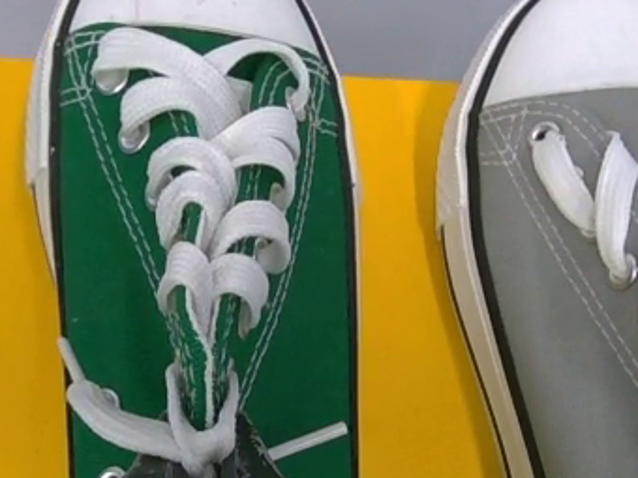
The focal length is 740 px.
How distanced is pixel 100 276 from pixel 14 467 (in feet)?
0.292

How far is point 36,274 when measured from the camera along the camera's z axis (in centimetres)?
22.7

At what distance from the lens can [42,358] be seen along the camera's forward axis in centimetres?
21.4

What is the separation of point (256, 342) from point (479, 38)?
33.9 cm

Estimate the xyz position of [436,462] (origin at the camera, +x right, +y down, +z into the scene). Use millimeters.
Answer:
(35, 67, 221)

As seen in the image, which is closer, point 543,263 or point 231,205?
point 231,205

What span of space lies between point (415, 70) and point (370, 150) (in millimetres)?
202

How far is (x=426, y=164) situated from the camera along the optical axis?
0.275m

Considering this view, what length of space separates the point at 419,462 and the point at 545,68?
12.6 centimetres

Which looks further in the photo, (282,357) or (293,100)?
(293,100)

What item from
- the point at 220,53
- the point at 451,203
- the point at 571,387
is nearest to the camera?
the point at 220,53

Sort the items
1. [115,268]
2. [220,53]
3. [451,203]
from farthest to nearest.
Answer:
1. [451,203]
2. [220,53]
3. [115,268]

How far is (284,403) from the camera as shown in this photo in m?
0.147

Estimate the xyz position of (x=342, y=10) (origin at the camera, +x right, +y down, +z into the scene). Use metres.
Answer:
(0.011, -0.123, 0.421)

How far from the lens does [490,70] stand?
25.3cm

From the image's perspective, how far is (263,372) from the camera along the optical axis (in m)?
0.145

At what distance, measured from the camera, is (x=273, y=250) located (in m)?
0.146

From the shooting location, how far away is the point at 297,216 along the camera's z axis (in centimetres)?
16.0

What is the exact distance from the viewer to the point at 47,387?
8.28 inches

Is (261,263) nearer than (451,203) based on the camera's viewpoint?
Yes

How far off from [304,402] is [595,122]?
12.8 cm

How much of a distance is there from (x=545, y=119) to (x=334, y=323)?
0.110 m

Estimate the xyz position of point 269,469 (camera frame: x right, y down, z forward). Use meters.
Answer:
(-0.007, 0.034, 0.107)
